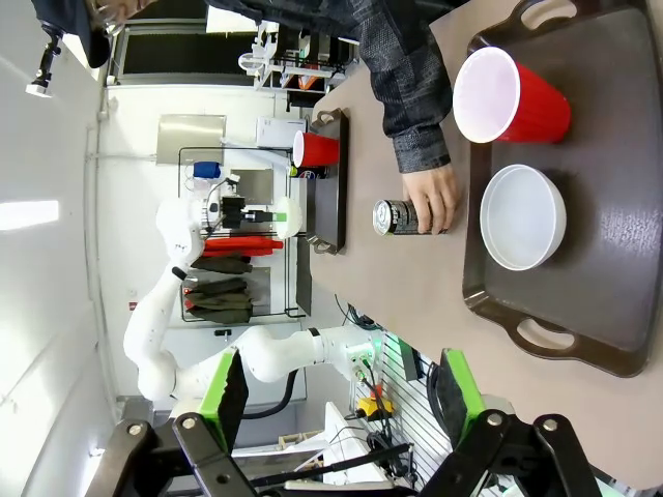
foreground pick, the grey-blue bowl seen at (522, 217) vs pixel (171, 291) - The grey-blue bowl seen at (522, 217).
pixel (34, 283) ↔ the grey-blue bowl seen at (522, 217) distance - 3.19 m.
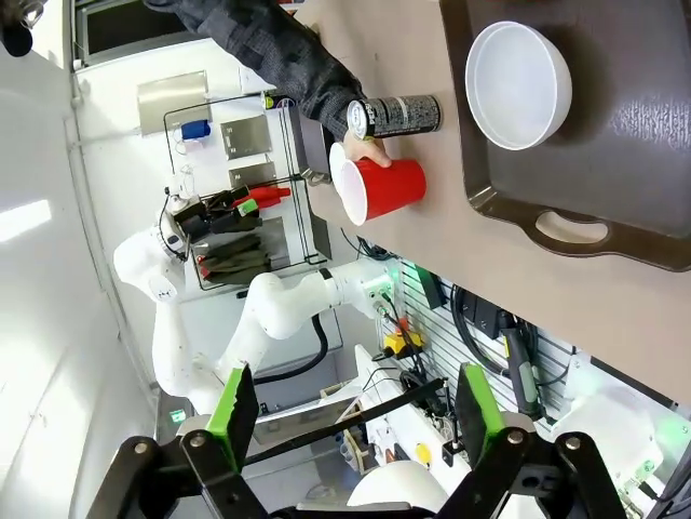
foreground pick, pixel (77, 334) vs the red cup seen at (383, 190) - The red cup seen at (383, 190).
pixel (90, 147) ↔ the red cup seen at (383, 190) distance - 4.53 m.
